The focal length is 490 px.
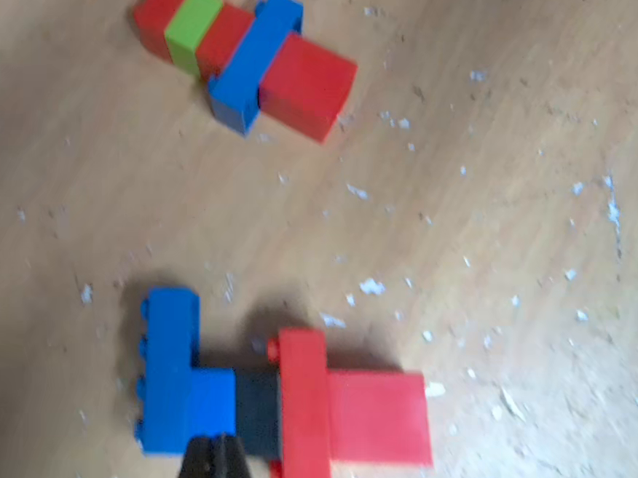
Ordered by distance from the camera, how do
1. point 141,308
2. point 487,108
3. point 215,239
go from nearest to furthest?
point 141,308, point 215,239, point 487,108

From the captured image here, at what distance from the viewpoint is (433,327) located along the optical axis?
0.840ft

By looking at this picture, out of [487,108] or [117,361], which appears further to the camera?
[487,108]

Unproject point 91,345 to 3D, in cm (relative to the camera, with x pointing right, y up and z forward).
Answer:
(-11.3, -5.1, 23.2)

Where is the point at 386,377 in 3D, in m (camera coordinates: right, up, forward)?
(0.024, -0.052, 0.222)

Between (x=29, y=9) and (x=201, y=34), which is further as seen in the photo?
(x=29, y=9)

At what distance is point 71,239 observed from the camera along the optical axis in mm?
238

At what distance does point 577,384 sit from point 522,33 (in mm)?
166

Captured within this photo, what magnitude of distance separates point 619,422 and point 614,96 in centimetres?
14.7

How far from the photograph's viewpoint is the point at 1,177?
9.39 inches

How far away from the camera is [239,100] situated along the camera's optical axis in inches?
9.09

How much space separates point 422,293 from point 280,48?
131mm

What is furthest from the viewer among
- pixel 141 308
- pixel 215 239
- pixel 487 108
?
pixel 487 108

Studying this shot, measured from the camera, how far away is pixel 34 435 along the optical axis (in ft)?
0.729

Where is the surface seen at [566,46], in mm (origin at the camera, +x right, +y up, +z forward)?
(126, 98, 290)

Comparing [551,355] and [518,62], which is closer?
[551,355]

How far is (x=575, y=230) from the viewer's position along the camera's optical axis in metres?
0.272

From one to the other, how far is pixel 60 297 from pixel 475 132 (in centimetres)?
22.9

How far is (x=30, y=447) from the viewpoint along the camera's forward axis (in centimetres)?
22.1

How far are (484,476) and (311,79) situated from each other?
0.181 metres

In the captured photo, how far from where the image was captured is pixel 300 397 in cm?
21.4

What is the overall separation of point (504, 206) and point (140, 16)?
20.5 centimetres

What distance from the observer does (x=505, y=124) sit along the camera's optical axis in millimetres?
278
